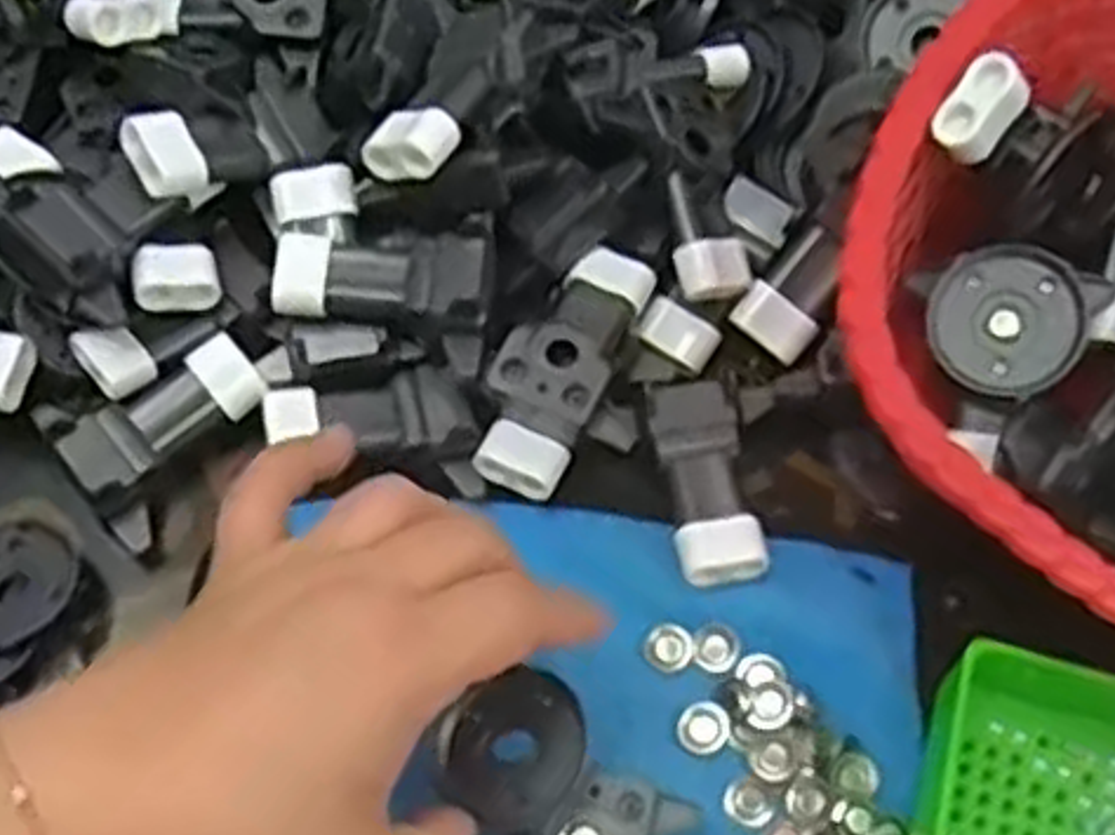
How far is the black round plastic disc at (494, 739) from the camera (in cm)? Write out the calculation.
Edge pixels: (517, 666), (517, 834)
True size ≈ 4.5 cm
Size in pixels = 834 - 666 = 168 px
Focal length ≈ 1360 px
Depth = focal length × true size / size in pixels = 1360 × 4.5 / 168 = 36.4 cm
